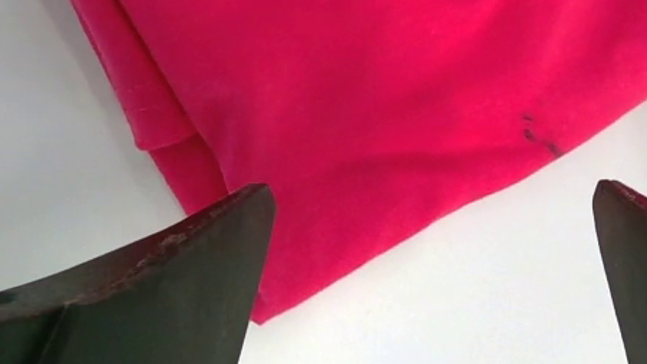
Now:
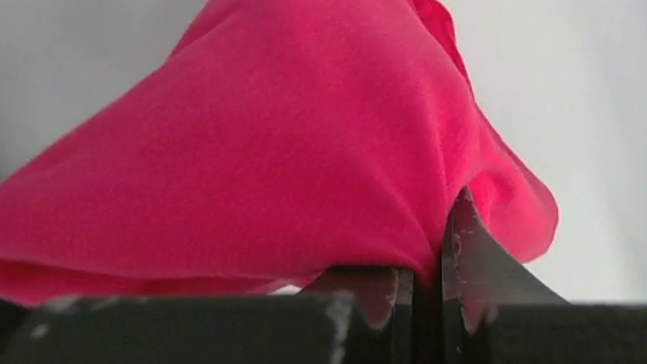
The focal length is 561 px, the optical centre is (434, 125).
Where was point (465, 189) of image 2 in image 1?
moved
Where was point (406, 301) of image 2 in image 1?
on the gripper
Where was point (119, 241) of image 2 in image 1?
moved
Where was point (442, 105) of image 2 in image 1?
moved
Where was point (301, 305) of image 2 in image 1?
on the gripper
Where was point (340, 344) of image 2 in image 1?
on the gripper
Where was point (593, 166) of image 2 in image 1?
out of view
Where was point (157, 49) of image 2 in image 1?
out of view
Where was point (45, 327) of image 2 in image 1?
on the gripper
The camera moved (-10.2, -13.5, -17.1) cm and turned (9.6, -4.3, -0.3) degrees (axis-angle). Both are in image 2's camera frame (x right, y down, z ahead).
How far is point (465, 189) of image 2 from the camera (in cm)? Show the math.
In image 1: it moved, so can't triangulate
Depth by eye ≈ 12.9 cm
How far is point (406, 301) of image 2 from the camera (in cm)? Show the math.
In image 1: it moves with the camera, so can't triangulate
Depth by eye ≈ 7.4 cm
